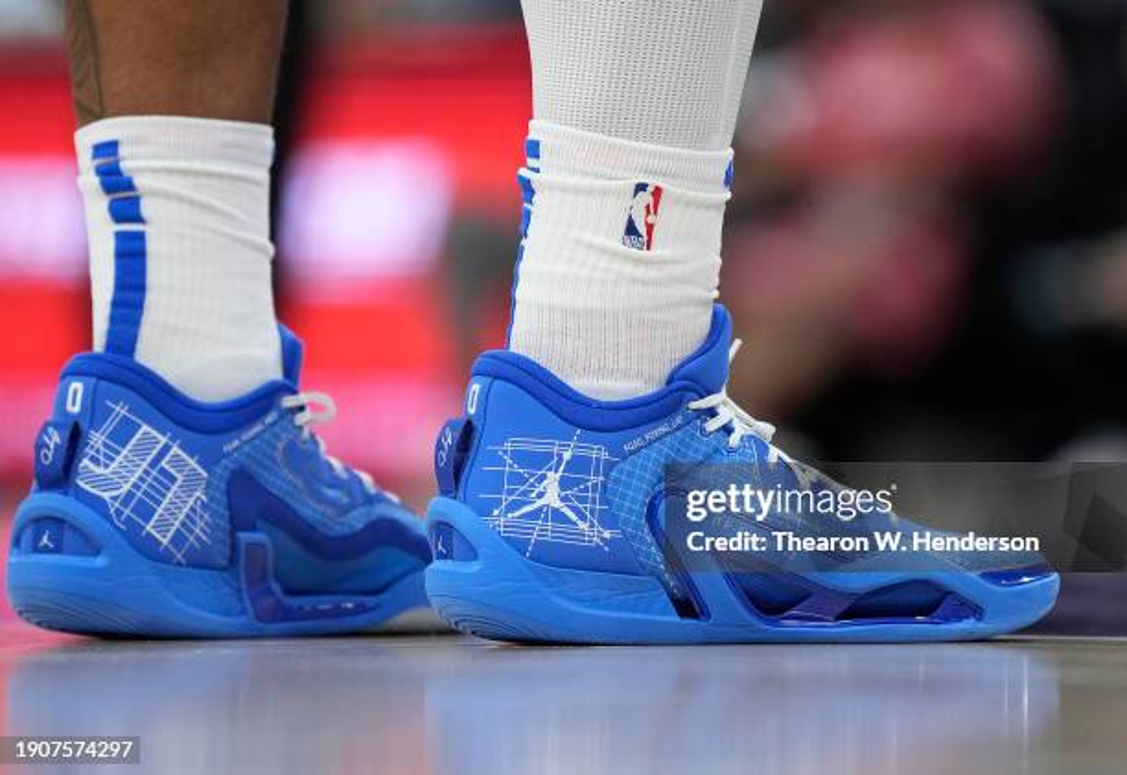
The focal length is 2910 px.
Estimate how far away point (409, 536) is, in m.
1.666
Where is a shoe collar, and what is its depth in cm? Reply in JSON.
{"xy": [627, 411], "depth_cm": 143.5}
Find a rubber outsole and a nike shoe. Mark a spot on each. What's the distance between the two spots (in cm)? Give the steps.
Rubber outsole: at (647, 608), depth ≈ 143.2 cm
Nike shoe: at (610, 549), depth ≈ 142.8 cm
Gap in the image plane ≈ 3.4 cm
Depth gap = 143.2 − 142.8 = 0.4 cm
Distance = √(gap in the image plane² + depth gap²) = √(3.4² + 0.4²) = 3.4 cm
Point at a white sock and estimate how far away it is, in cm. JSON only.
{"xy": [183, 249], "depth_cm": 158.6}
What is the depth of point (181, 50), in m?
1.596
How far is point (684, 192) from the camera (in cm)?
144.6
